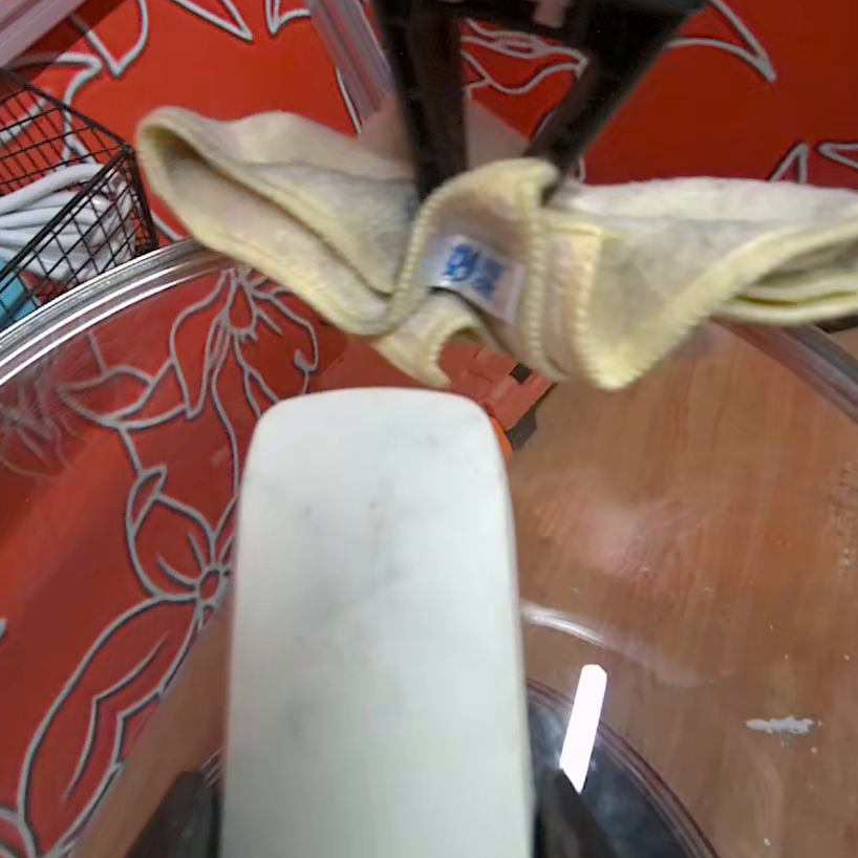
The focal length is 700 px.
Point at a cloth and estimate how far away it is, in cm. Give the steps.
Location: (574, 276)
Opposite edges: (184, 225), (838, 316)
Size in the image = √((838 - 184)² + (316 - 225)²) = 660 px
Real size ≈ 15.4 cm
Distance from the camera = focal length · real size / size in the image = 700 · 15.4 / 660 = 16.3 cm
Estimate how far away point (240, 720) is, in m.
0.09
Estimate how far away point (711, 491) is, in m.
0.44
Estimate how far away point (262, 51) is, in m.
0.65
